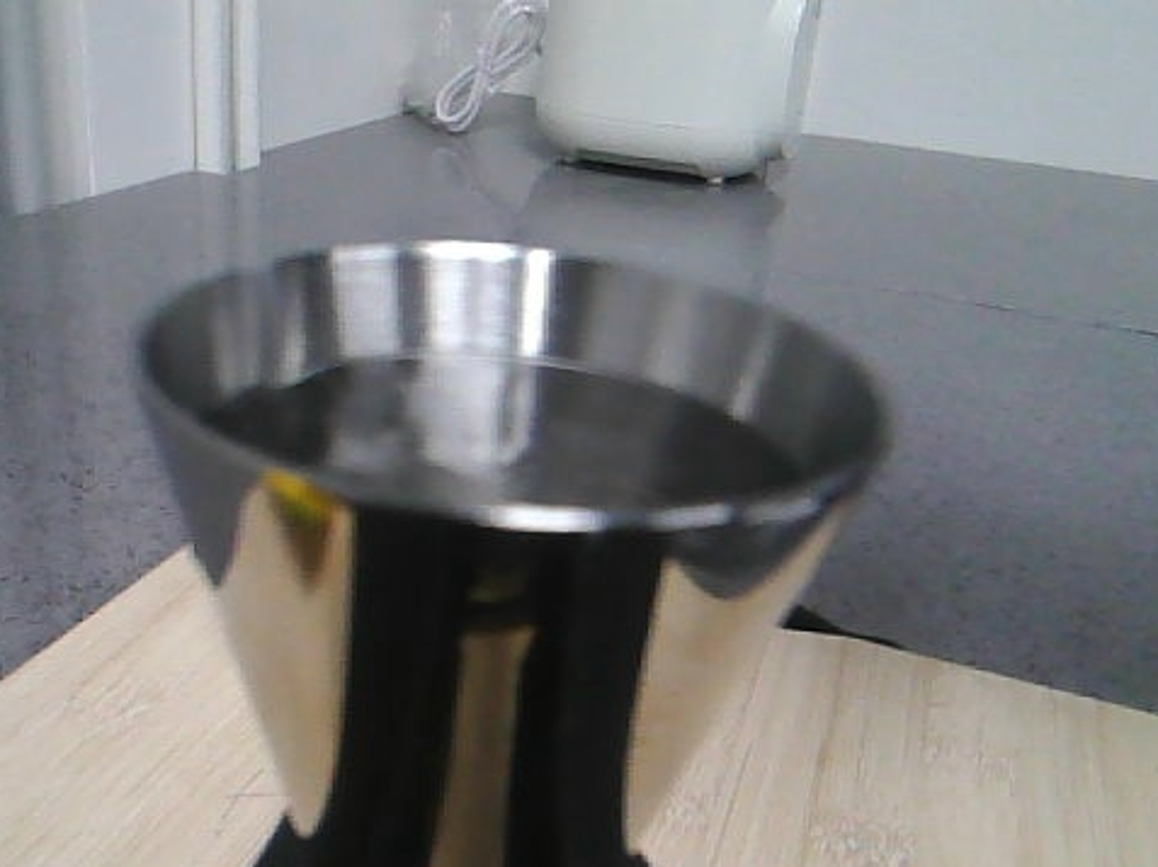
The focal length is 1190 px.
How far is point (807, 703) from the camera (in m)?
0.294
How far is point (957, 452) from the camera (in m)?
0.497
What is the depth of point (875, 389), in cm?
8.8
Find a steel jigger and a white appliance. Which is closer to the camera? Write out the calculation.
Steel jigger: at (593, 448), depth ≈ 10.2 cm
White appliance: at (690, 86), depth ≈ 90.7 cm
Depths: 10.2 < 90.7
Closer: steel jigger
